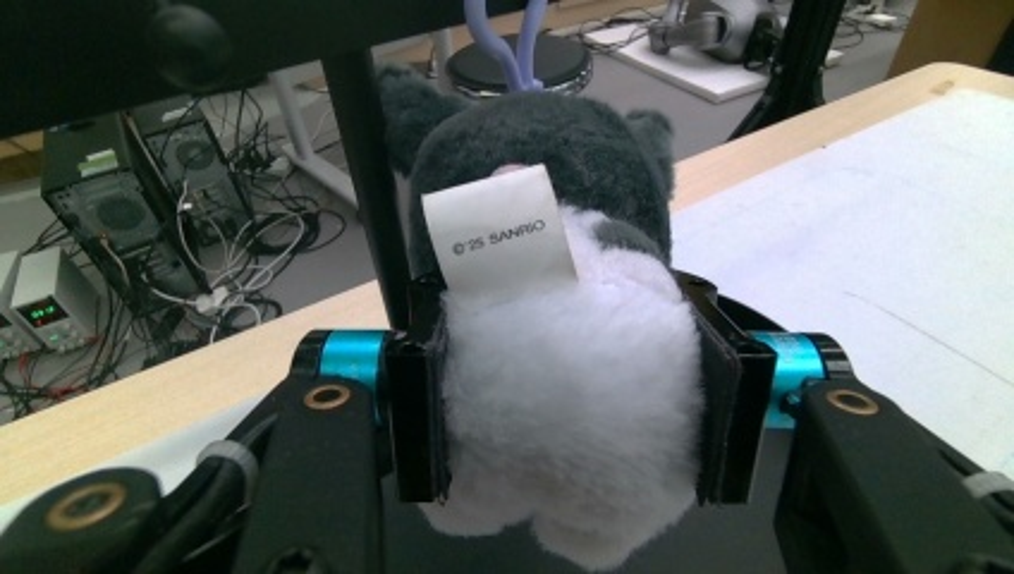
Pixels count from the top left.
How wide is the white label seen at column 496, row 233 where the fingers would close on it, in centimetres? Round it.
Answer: I'd say 2 centimetres.
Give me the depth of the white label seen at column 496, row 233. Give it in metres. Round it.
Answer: I'd estimate 0.08 metres.
